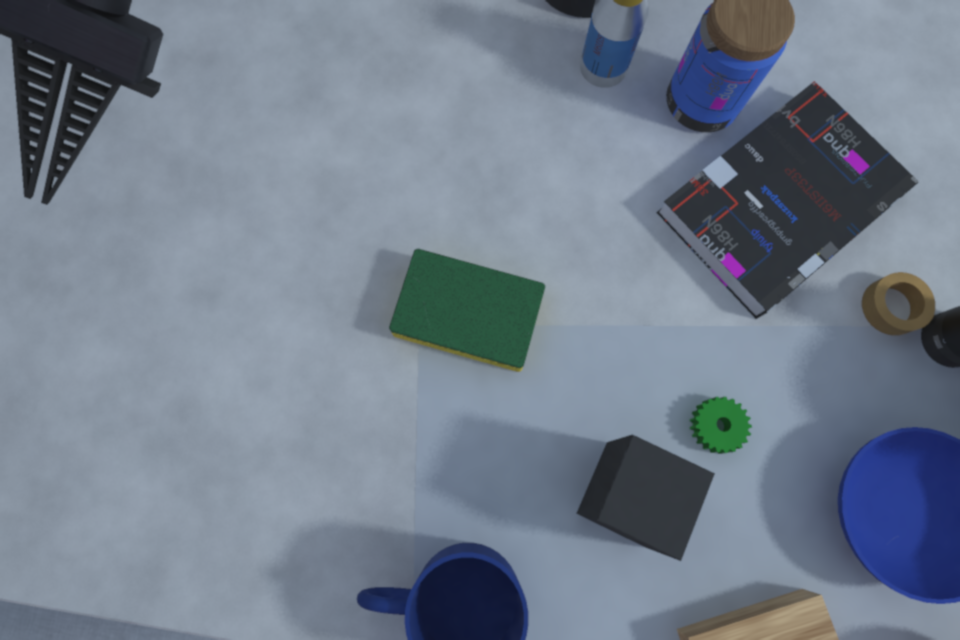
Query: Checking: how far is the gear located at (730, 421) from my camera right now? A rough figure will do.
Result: Somewhere near 52 cm.
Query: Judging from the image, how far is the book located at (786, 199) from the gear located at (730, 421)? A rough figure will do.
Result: The distance is about 19 cm.
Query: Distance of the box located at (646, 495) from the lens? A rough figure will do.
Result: I'd say 44 cm.
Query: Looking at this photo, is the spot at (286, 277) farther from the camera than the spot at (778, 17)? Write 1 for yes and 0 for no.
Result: 1
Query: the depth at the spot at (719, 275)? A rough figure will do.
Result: I'd say 57 cm.
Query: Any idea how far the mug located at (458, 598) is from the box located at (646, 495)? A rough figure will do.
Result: ~17 cm
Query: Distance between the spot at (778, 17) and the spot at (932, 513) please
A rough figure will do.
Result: About 39 cm, straight-line.
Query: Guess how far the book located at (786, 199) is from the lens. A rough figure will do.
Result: Somewhere near 56 cm.
